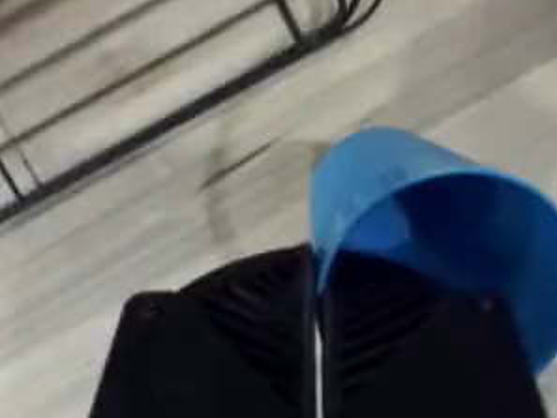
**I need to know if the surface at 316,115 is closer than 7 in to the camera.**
No.

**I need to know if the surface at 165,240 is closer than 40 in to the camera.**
Yes.

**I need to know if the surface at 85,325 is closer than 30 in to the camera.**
Yes.

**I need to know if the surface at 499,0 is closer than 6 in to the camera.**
No.

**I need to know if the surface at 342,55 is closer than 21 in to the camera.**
Yes.

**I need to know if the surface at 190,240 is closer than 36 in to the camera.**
Yes.

